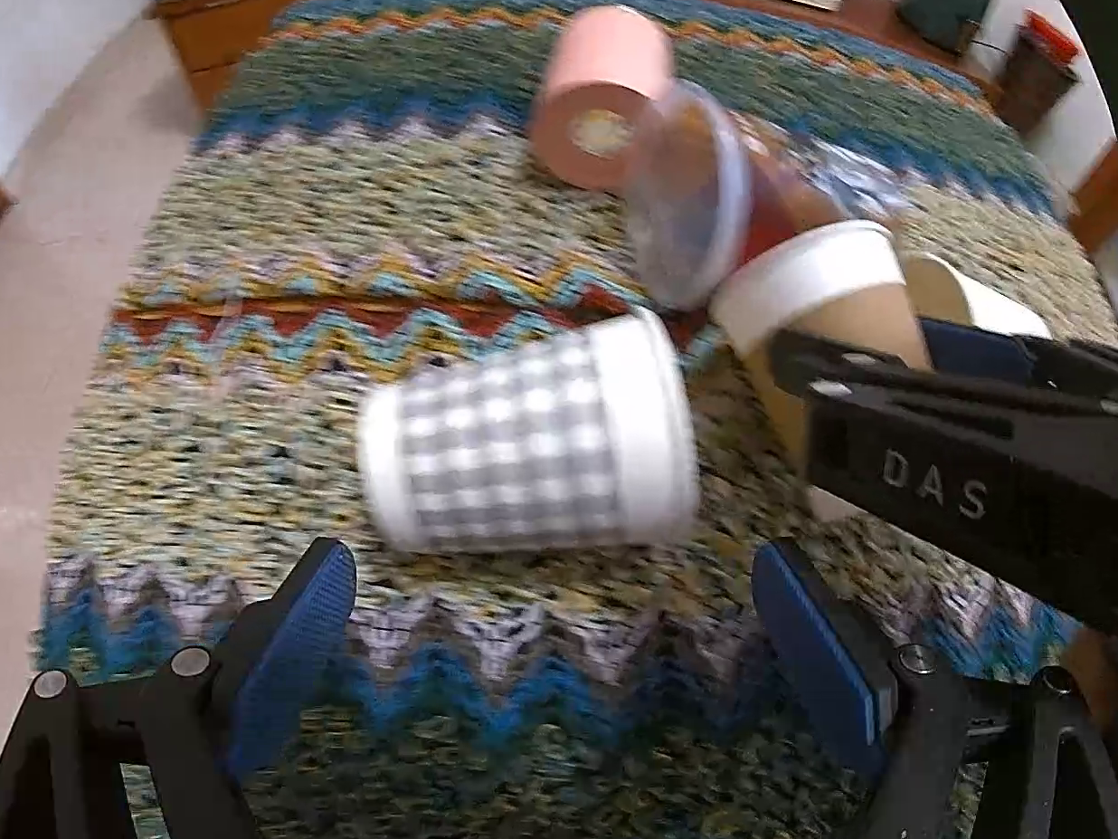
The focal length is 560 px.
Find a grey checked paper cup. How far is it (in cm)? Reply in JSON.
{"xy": [563, 440], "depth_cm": 13.5}
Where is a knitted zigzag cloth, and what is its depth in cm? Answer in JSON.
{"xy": [548, 755], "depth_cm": 15.6}
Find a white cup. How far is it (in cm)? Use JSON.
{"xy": [941, 289], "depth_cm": 17.0}
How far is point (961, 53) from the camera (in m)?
1.007
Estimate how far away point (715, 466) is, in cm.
20.1
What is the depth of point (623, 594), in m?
0.180
